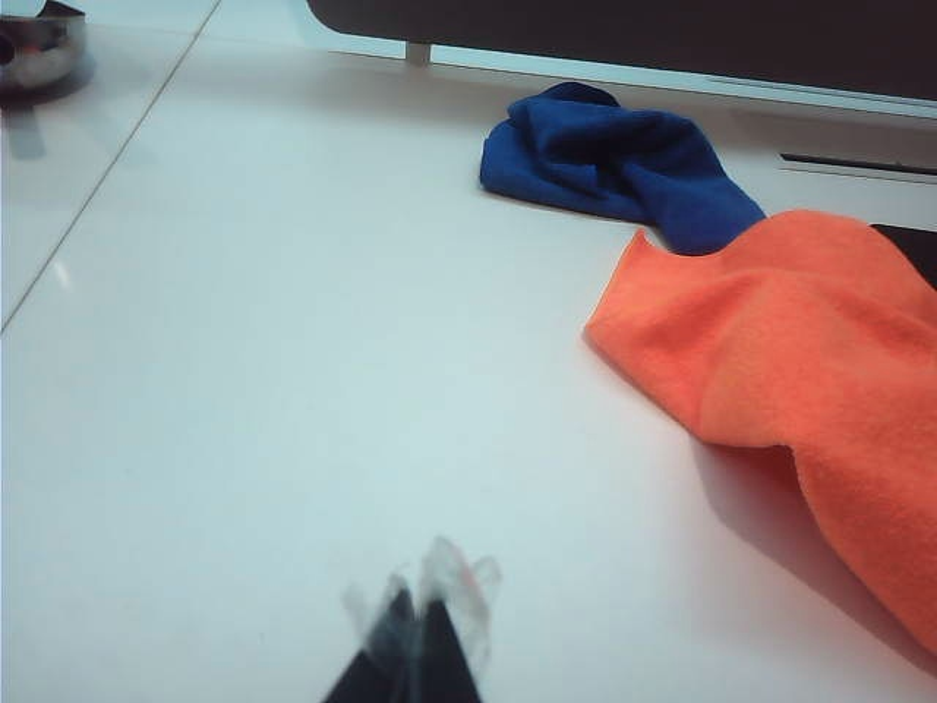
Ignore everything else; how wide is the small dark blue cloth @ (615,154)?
~79 mm.
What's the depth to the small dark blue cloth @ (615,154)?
~482 mm.
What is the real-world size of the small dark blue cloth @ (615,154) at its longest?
~203 mm.
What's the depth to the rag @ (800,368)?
~271 mm.
